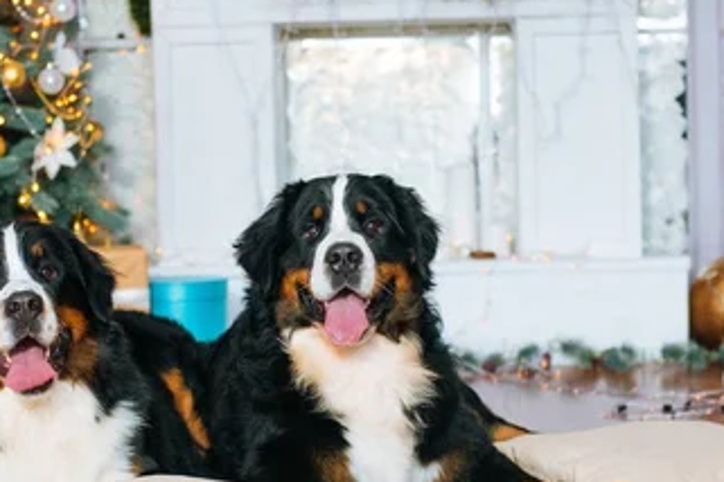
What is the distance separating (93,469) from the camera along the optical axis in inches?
132

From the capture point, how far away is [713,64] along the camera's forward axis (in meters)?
7.19

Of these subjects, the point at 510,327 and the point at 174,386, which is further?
the point at 510,327

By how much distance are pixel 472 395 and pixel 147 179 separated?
3.39 meters

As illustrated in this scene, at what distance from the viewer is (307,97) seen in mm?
7315

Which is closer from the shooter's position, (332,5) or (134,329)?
(134,329)

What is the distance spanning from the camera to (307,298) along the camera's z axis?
3.45 metres

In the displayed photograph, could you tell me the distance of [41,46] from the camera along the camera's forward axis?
621 cm

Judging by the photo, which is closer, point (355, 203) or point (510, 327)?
point (355, 203)

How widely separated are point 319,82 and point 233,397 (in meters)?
3.84

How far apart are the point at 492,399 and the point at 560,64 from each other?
5.88ft

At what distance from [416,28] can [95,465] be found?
4126 mm

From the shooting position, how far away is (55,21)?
626cm

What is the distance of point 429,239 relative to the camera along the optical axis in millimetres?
3591

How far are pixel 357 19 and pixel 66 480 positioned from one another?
3978 mm

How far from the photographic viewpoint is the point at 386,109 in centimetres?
733

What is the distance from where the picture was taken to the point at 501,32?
7.26m

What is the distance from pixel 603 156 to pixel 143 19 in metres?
1.97

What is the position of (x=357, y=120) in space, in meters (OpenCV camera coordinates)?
(-0.02, -0.52, 7.33)

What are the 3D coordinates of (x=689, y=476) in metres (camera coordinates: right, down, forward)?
(0.68, 0.49, 3.60)

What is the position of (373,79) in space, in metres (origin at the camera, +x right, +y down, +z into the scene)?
(0.05, -0.69, 7.31)
